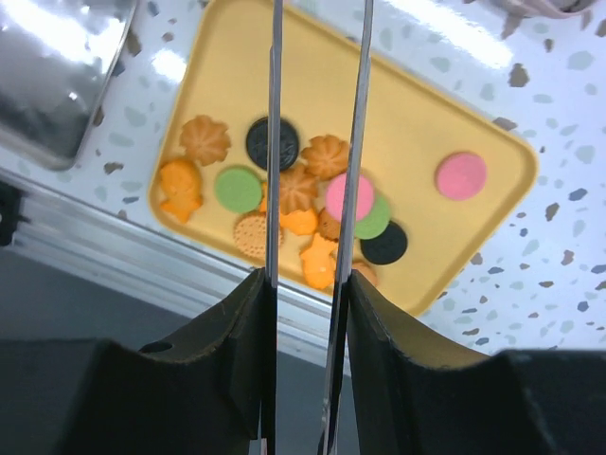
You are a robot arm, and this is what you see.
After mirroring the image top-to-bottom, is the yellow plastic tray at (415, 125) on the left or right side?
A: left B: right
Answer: B
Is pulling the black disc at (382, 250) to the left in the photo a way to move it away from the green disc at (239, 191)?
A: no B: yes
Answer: A
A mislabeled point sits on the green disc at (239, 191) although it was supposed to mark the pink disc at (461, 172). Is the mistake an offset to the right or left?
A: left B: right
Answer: A
